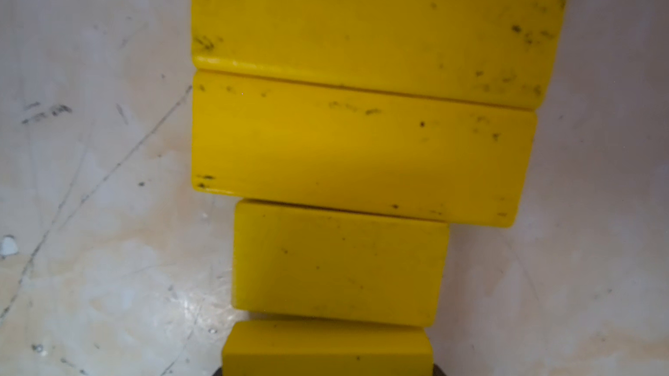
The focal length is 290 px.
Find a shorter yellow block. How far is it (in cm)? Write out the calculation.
Pixel: (317, 262)
Opposite edges: (233, 253), (441, 277)
Size in the image = √((441 - 233)² + (277 - 253)²) = 209 px
Real size ≈ 6.2 cm
Distance from the camera = focal length · real size / size in the image = 290 · 6.2 / 209 = 8.6 cm
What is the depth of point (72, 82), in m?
0.091
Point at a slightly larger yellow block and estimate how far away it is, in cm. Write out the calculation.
Pixel: (294, 143)
Opposite edges: (193, 130), (525, 171)
Size in the image = √((525 - 193)² + (171 - 130)²) = 335 px
Real size ≈ 9.1 cm
Distance from the camera = focal length · real size / size in the image = 290 · 9.1 / 335 = 7.9 cm
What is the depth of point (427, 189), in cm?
8.1
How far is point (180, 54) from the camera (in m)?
0.090
